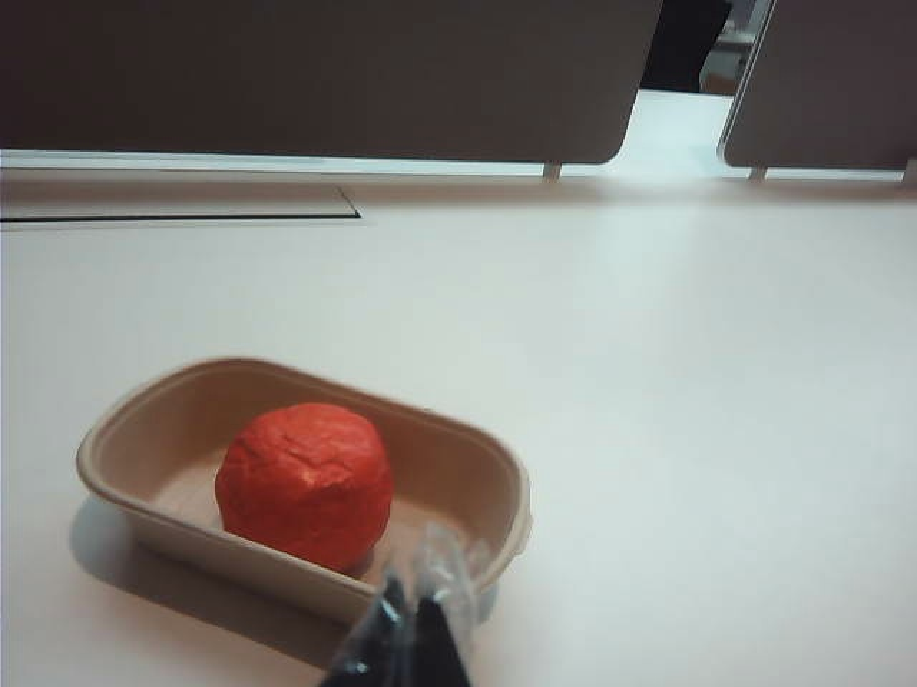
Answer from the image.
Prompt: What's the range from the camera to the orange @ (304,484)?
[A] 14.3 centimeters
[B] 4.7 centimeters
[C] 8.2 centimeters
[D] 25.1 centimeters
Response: D

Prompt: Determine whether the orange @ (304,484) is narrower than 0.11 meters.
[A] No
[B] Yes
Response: B

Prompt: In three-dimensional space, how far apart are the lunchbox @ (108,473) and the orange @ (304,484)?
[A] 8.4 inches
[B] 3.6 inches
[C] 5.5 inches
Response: B

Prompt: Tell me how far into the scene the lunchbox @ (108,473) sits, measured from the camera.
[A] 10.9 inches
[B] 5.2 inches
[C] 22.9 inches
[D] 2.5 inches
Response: A

